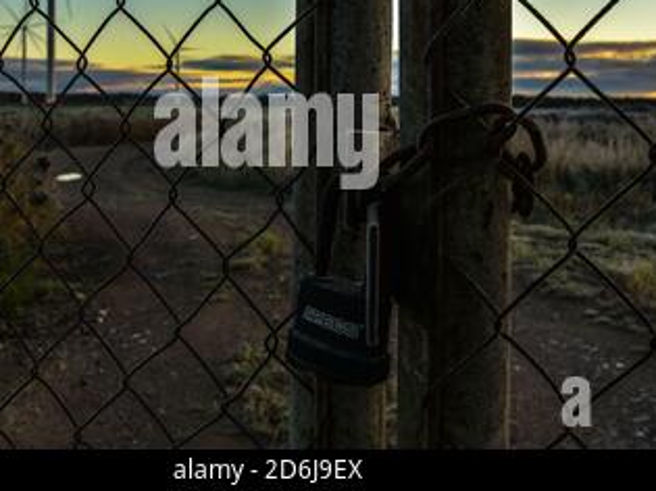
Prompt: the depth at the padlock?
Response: That's 26.0 inches.

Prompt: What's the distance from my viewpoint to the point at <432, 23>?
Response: About 25.8 inches from the camera.

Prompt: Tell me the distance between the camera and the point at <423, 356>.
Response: Around 26.1 inches.

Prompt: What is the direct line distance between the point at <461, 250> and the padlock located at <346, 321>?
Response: About 3.0 inches.

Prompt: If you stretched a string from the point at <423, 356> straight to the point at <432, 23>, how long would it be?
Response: Somewhere around 7.5 inches.

